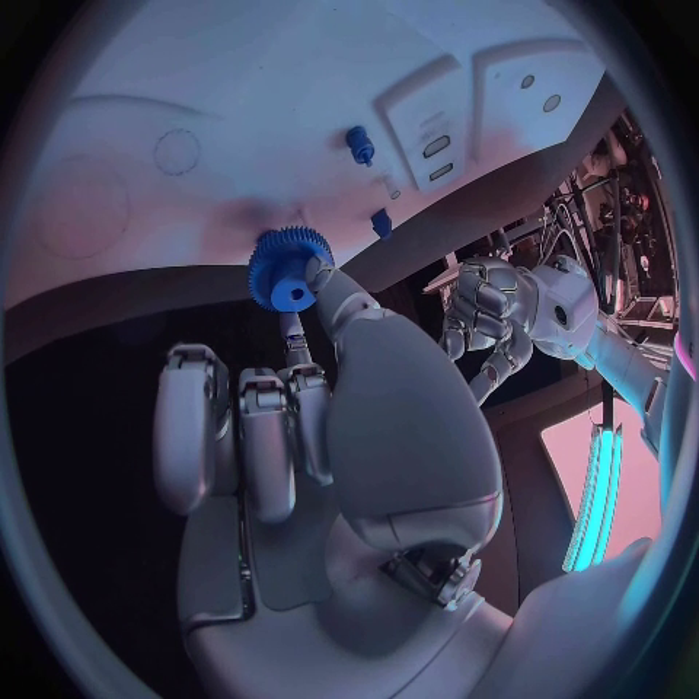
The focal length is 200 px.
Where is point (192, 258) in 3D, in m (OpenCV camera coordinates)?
(-0.122, -0.059, 0.123)

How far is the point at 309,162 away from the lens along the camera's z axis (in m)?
0.102

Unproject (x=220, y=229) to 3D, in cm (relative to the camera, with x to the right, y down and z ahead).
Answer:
(-9.0, -7.0, 11.6)

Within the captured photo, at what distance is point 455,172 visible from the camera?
14.2 cm

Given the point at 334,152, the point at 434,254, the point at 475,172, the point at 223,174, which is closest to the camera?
the point at 223,174

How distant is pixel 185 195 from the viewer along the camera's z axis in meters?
0.076

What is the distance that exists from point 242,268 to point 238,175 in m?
0.108

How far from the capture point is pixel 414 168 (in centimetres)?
12.8

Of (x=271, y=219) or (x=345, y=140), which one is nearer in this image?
(x=345, y=140)

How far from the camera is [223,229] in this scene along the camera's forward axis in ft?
0.387

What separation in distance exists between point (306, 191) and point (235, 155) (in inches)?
2.42

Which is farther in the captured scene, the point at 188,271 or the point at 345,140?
the point at 188,271

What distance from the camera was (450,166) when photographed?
13.3 centimetres

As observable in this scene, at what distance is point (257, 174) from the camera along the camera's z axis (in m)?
0.092

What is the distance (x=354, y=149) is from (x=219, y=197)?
86 mm

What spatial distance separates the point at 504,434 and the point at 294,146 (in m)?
2.802

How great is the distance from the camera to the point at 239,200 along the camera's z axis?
103 millimetres

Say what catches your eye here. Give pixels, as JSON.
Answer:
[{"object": "board", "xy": [219, 86]}]
